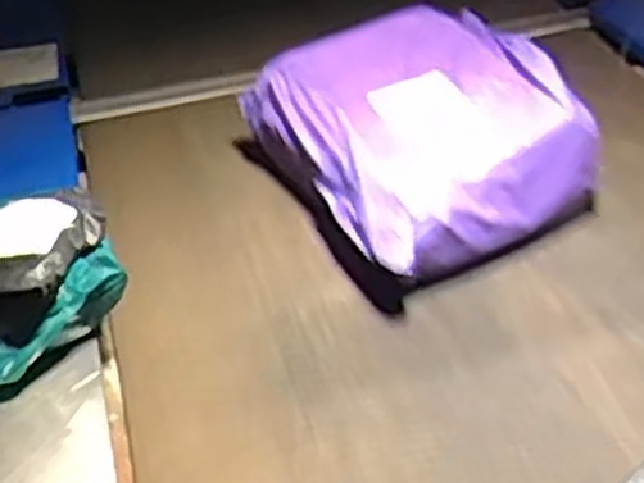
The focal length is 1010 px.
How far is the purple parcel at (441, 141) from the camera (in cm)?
96.0
